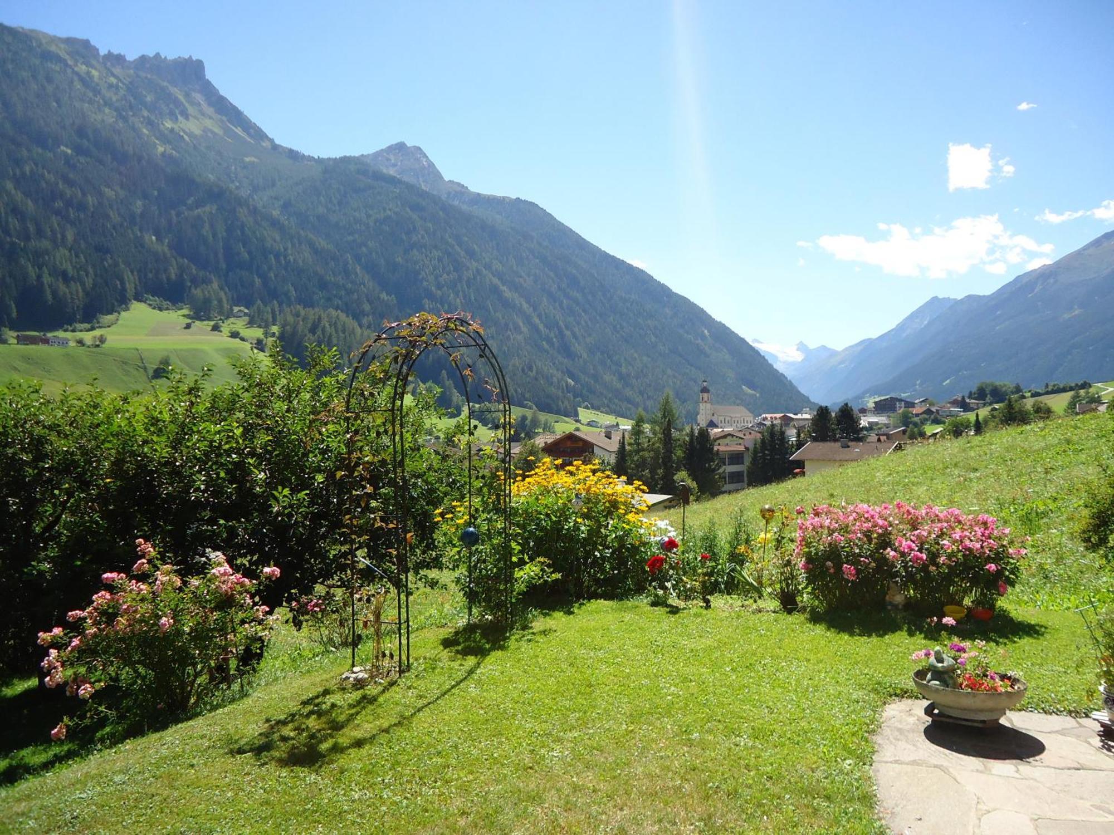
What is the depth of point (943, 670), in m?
5.117
